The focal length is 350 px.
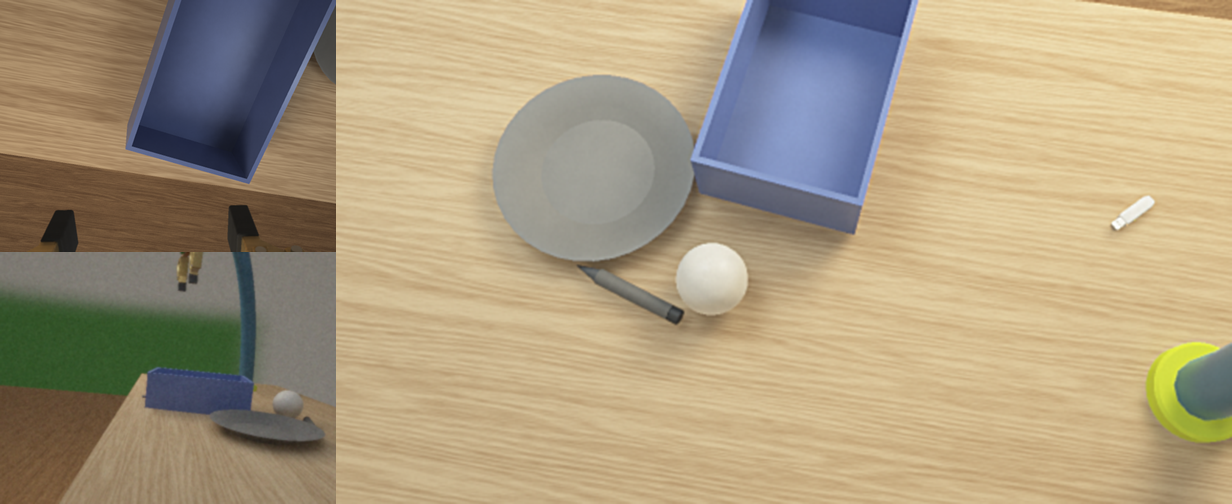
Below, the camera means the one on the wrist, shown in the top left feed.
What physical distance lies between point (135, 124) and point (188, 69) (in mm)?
115

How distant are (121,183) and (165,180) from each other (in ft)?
0.604

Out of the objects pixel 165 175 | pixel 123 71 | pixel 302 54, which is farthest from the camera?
pixel 165 175

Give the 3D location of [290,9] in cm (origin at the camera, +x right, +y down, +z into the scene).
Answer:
(15.5, -14.8, 44.6)

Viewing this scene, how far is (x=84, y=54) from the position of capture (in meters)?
0.449

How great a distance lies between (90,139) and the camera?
491 mm

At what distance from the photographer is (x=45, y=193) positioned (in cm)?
145.0

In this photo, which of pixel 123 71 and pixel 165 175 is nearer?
pixel 123 71

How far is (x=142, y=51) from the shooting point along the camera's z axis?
1.487 feet

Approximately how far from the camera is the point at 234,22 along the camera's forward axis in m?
0.447

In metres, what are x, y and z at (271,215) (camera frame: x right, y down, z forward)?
(0.466, 0.400, 1.578)

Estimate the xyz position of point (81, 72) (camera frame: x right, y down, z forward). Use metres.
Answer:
(-0.114, -0.070, 0.457)

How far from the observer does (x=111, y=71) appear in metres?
0.459

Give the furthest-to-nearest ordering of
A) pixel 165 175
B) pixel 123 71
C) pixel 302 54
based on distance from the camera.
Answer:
pixel 165 175 > pixel 123 71 > pixel 302 54

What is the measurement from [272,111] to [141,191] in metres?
1.121

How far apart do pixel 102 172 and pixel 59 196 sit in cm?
21.4

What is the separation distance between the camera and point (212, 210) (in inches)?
60.78

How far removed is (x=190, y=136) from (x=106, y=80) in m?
0.140

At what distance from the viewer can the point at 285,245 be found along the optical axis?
164.5 centimetres

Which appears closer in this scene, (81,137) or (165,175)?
(81,137)

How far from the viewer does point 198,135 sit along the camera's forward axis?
49.9cm

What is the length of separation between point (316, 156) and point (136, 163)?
26.9 cm
